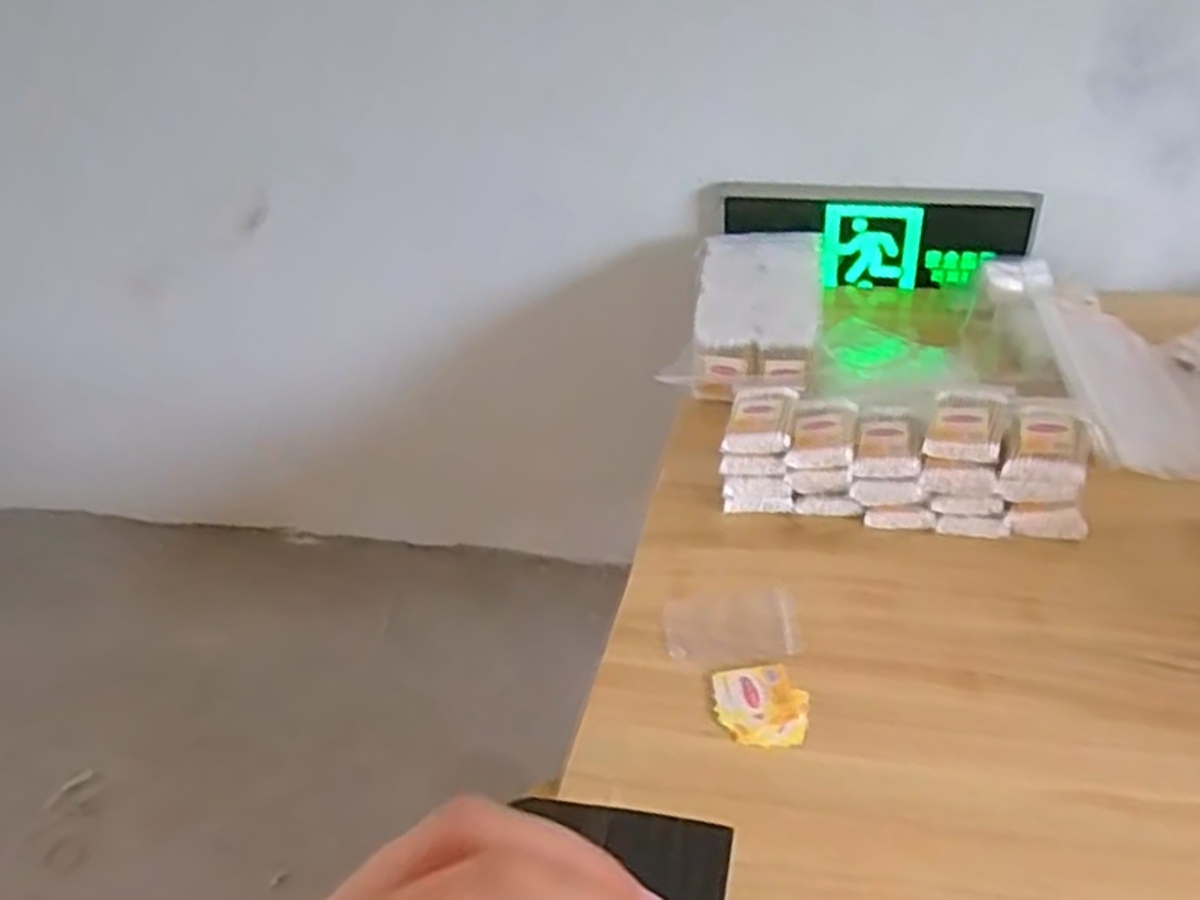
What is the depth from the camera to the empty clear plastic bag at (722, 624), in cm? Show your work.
Edges: (664, 636), (794, 624)
True size parallel to the image plane: about 10.0 cm
Size in pixels = sqrt((794 - 664)^2 + (636 - 624)^2) = 131 px
Focal length: about 940 px
Depth = focal length * true size / size in pixels = 940 * 10.0 / 131 = 71.8 cm
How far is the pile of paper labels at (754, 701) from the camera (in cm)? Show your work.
Edges: (712, 705), (809, 705)
True size parallel to the image plane: about 6.9 cm
Size in pixels = 809 - 712 = 97 px
Depth = focal length * true size / size in pixels = 940 * 6.9 / 97 = 66.9 cm
